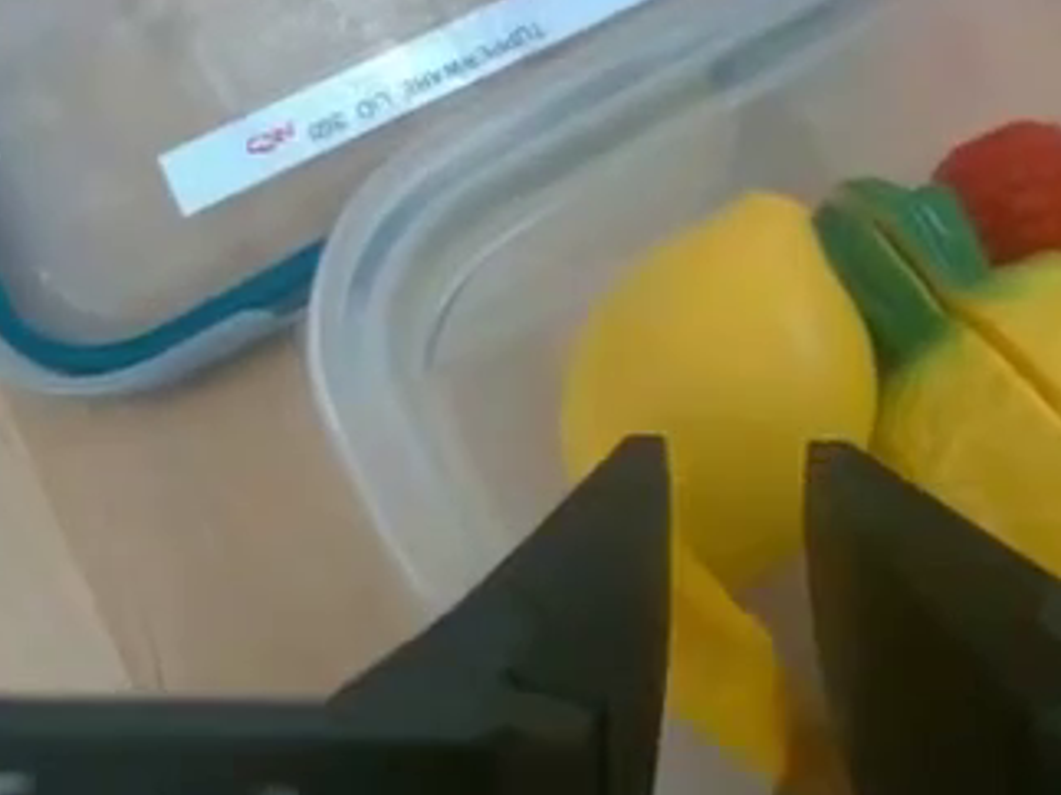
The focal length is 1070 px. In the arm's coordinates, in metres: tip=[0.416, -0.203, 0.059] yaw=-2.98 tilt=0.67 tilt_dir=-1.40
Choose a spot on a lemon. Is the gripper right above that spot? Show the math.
Lemon: pixel (724, 372)
Where the gripper would land: (724, 550)
Error right in the image ~ -0.001 m
Error up in the image ~ 0.021 m
Image right, in the arm's axes = (cos(yaw), sin(yaw)) = (cos(-2.98), sin(-2.98)) = (-0.987, -0.161)
Image up, in the arm's axes = (-sin(yaw), cos(yaw)) = (0.161, -0.987)
Move = error right * image right + error up * image up = -0.001 * (-0.987, -0.161) + 0.021 * (0.161, -0.987) = (0.004, -0.021) m
Goal = tip + move = (0.416, -0.203) + (0.004, -0.021) = (0.420, -0.224) m
Length of the move = sqrt(0.004**2 + (-0.021)**2) = 0.021 m
Lined up (within 0.02 m)? 0.021 >= 0.02, so no
